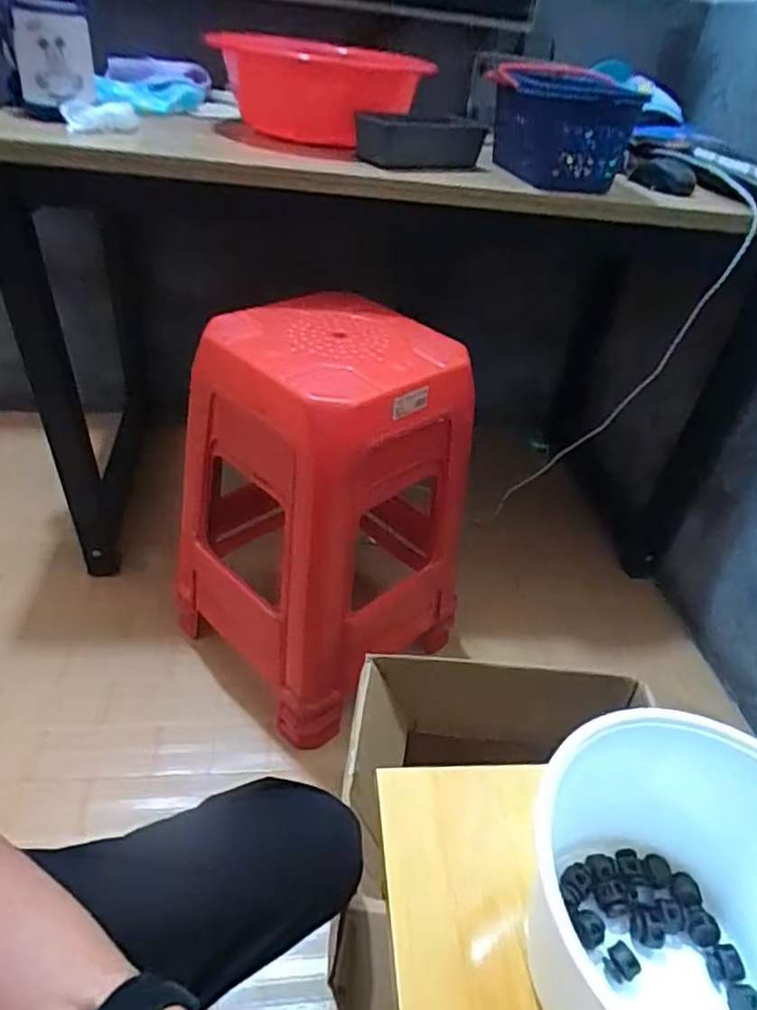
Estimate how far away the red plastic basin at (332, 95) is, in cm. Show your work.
Endpoints: (203, 38), (437, 72)
Real span ≈ 34.7 cm
Apparent span = √((437 - 203)² + (72 - 38)²) = 236 px
Focal length ≈ 630 px
Depth = focal length · real span / apparent span = 630 · 34.7 / 236 = 92.6 cm
